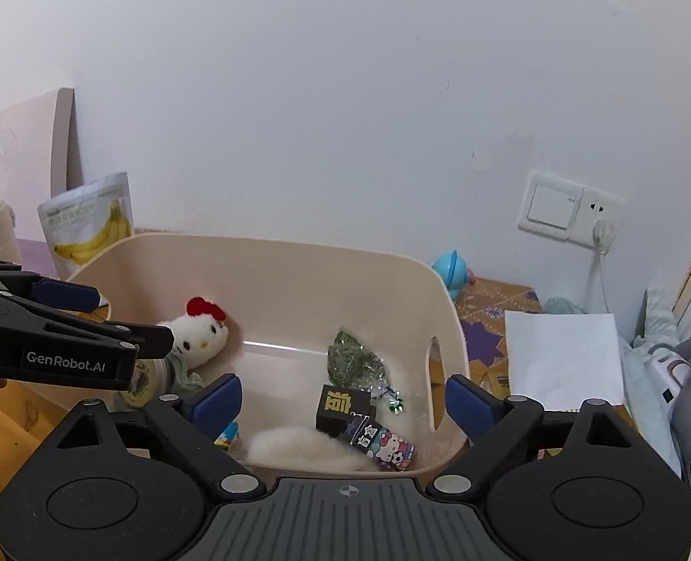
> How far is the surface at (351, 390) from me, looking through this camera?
27cm
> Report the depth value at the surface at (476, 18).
34cm
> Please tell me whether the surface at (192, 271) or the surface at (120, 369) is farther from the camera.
The surface at (192, 271)
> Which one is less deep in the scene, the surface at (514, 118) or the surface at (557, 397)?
The surface at (557, 397)
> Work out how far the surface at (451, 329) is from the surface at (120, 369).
19cm
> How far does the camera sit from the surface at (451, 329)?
23cm
